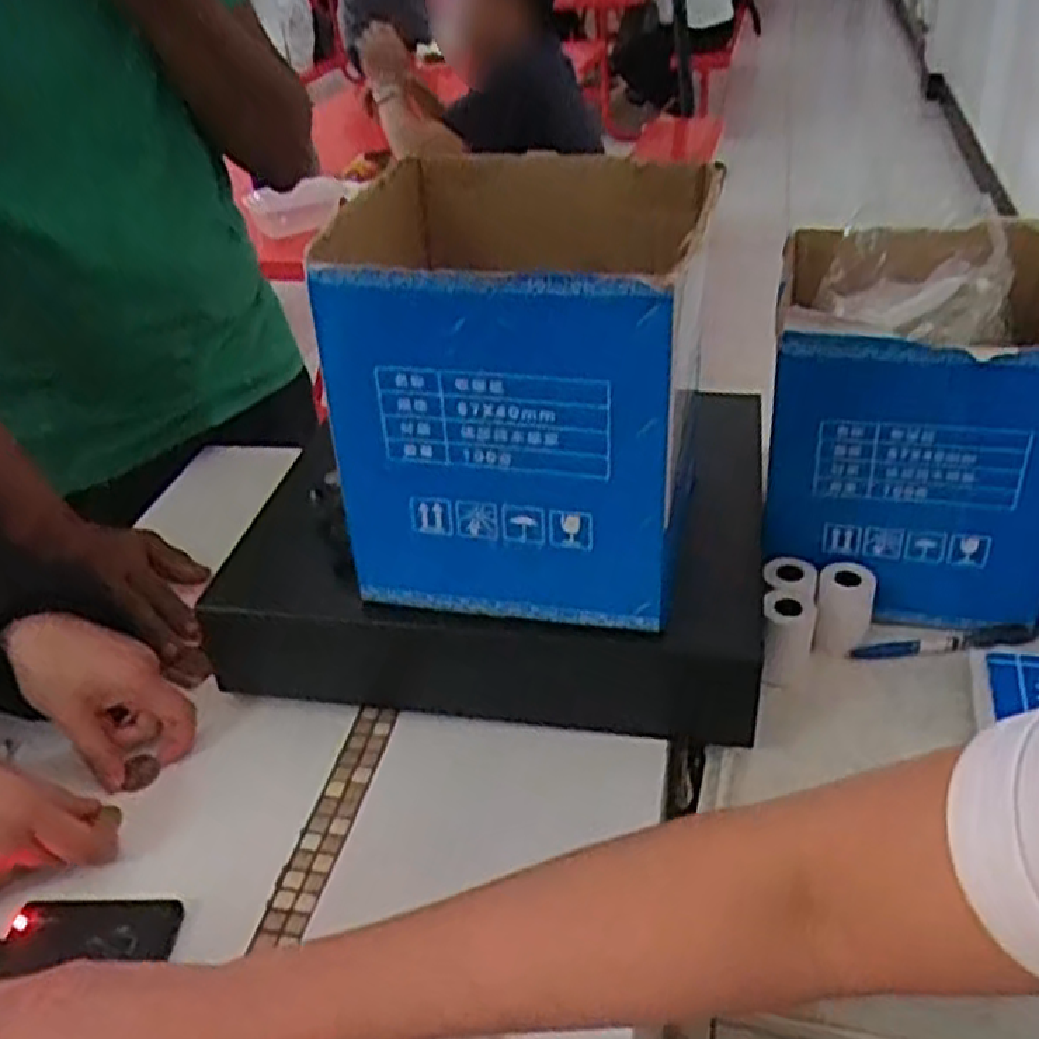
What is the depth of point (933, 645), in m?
0.681
